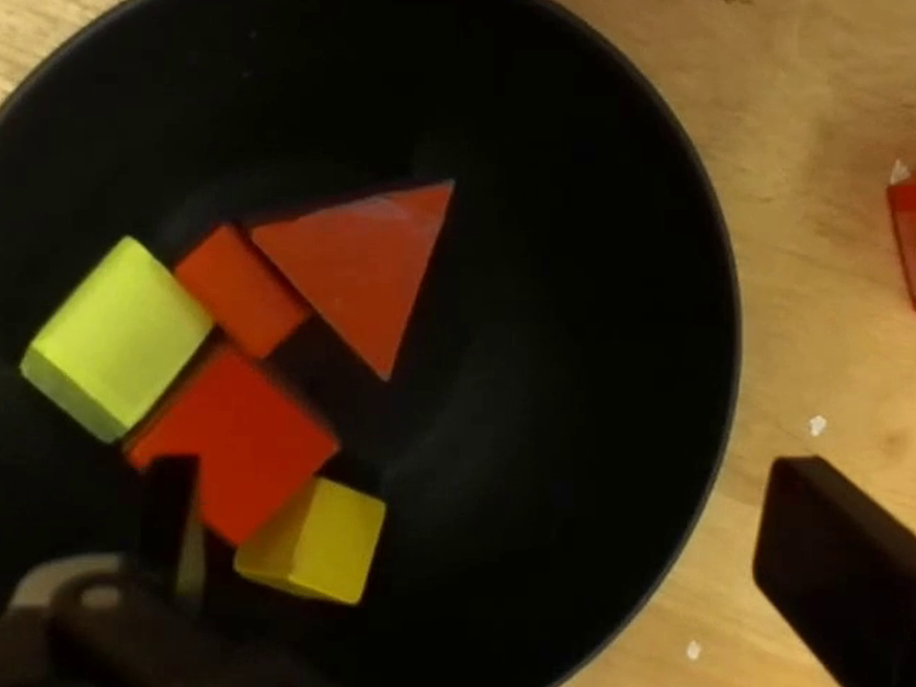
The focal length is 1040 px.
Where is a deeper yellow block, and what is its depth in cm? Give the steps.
Pixel: (317, 544)
Edges: (293, 594), (329, 480)
Size in pixels = sqrt((329 - 293)**2 + (594 - 480)**2) = 120 px
True size ~ 2.9 cm
Depth = focal length * true size / size in pixels = 1040 * 2.9 / 120 = 25.1 cm
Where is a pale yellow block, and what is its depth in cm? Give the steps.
Pixel: (120, 337)
Edges: (61, 408), (176, 278)
Size in pixels = sqrt((176 - 61)**2 + (408 - 278)**2) = 174 px
True size ~ 4.0 cm
Depth = focal length * true size / size in pixels = 1040 * 4.0 / 174 = 23.9 cm
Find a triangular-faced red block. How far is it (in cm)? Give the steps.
Pixel: (363, 269)
Edges: (255, 226), (421, 283)
Size in pixels = sqrt((421 - 255)**2 + (283 - 226)**2) = 176 px
True size ~ 3.9 cm
Depth = focal length * true size / size in pixels = 1040 * 3.9 / 176 = 23.0 cm
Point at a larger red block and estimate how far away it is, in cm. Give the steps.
Pixel: (241, 445)
Edges: (172, 394), (289, 498)
Size in pixels = sqrt((289 - 172)**2 + (498 - 394)**2) = 157 px
True size ~ 3.7 cm
Depth = focal length * true size / size in pixels = 1040 * 3.7 / 157 = 24.5 cm
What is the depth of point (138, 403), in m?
0.230
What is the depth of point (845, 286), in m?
0.295
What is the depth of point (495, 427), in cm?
28.0
